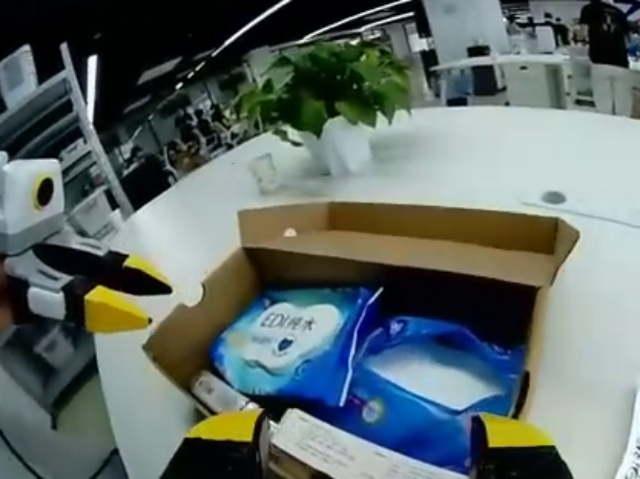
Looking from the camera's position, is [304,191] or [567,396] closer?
[567,396]

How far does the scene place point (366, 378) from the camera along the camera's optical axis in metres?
0.190

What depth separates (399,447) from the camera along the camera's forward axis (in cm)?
14.9

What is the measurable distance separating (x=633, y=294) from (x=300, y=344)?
0.310m

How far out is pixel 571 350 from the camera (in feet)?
0.619

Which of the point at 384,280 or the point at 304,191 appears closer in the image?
the point at 384,280

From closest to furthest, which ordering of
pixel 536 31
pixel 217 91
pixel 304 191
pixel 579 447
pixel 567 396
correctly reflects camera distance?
pixel 579 447
pixel 567 396
pixel 304 191
pixel 536 31
pixel 217 91

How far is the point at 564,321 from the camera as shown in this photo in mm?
213

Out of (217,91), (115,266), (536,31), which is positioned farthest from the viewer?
(217,91)

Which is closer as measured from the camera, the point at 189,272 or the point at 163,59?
the point at 189,272

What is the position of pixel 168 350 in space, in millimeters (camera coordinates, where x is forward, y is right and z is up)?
(273, -148, -101)

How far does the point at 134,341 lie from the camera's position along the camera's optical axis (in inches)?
17.13

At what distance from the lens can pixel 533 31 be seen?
11.301ft

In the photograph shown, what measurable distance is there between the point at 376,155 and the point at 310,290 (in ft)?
1.715

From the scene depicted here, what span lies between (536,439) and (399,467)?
0.087 metres

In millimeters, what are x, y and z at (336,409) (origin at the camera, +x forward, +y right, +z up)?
(181, 8, -104)

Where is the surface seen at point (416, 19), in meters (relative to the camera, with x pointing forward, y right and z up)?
(4.529, 1.499, 3.890)

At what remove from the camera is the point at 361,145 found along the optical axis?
702 mm

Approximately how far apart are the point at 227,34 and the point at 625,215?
6511mm

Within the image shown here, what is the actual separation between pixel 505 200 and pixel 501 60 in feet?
9.681

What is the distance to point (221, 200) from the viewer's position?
879mm

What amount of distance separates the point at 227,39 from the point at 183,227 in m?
5.903

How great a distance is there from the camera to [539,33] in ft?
10.945
